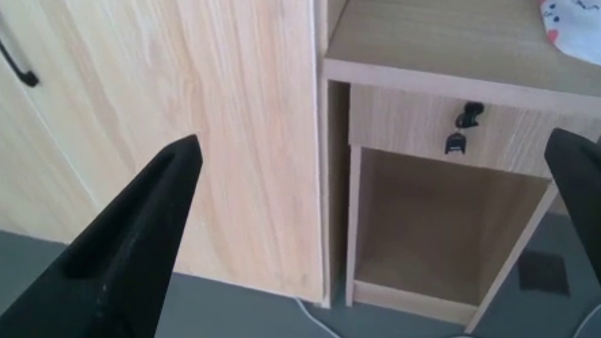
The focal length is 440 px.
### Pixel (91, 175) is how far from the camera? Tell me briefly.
Estimated at 31.0 inches.

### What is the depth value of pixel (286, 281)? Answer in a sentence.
It's about 35.8 inches away.

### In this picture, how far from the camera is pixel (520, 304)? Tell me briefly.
About 38.6 inches.

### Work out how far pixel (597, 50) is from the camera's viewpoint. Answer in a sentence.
The depth is 17.5 inches.

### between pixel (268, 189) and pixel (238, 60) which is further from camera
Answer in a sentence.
Pixel (268, 189) is the more distant one.

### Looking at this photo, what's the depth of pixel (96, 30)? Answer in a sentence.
That's 21.3 inches.

